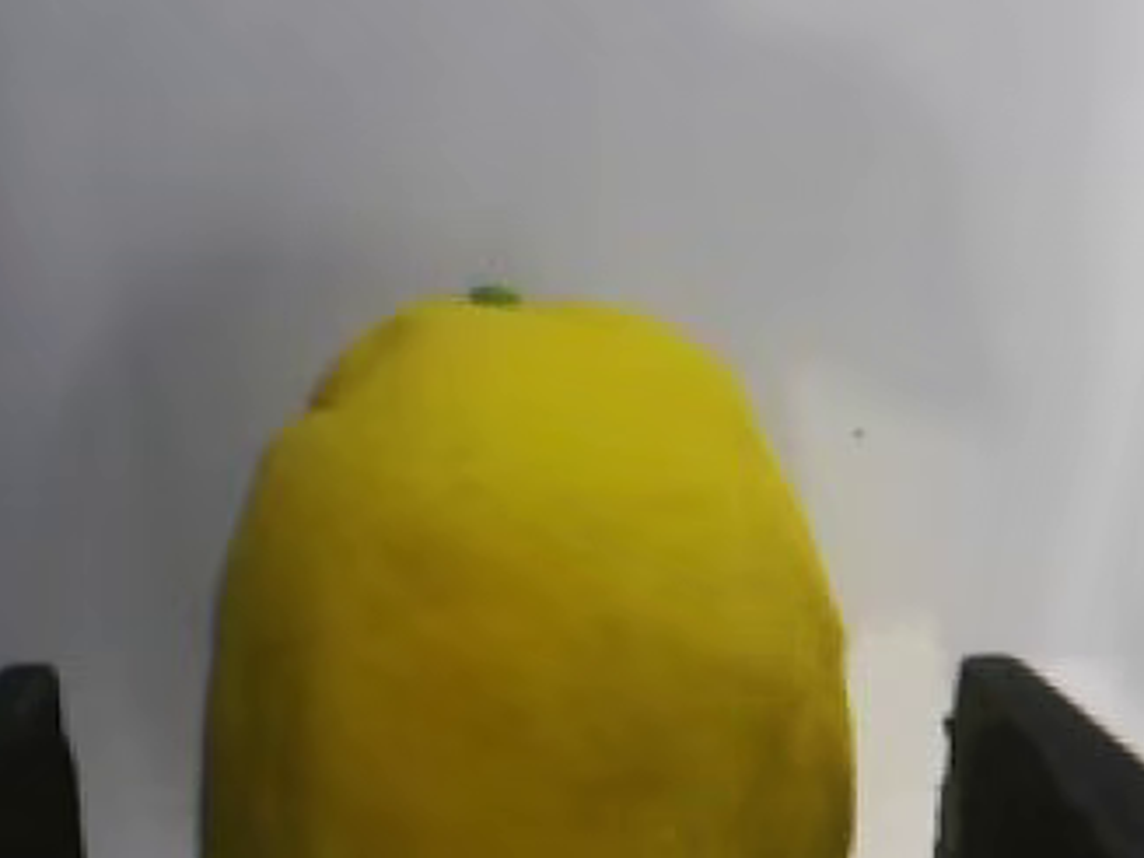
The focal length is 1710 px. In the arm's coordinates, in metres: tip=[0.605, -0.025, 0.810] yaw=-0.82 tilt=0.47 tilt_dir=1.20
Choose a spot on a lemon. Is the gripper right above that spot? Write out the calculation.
Lemon: at (526, 765)
Where the gripper would land: (498, 781)
Offset right in the picture ~ 0.005 m
Offset up in the picture ~ 0.004 m
Picture right, in the arm's axes = (cos(yaw), sin(yaw)) = (cos(-0.82), sin(-0.82)) = (0.682, -0.731)
Picture up, in the arm's axes = (-sin(yaw), cos(yaw)) = (0.731, 0.682)
Move = offset right * picture right + offset up * picture up = 0.005 * (0.682, -0.731) + 0.004 * (0.731, 0.682) = (0.006, -0.001) m
Target = tip + move = (0.605, -0.025) + (0.006, -0.001) = (0.611, -0.026) m
Length of the move = sqrt(0.006**2 + (-0.001)**2) = 0.006 m
Lined up (within 0.02 m)? 0.006 < 0.02, so yes
